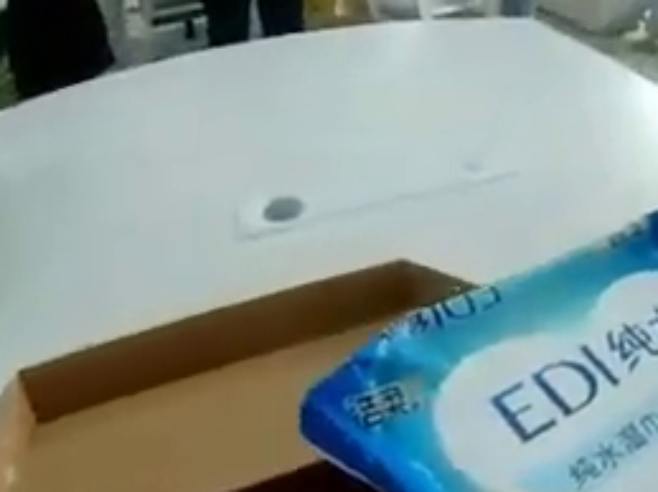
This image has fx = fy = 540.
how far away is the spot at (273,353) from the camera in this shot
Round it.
0.37 meters.
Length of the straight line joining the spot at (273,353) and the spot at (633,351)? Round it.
0.27 meters.
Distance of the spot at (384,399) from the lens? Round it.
0.13 meters.
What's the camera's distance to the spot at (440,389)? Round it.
0.13 meters.
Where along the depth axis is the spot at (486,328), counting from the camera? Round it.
0.15 meters.
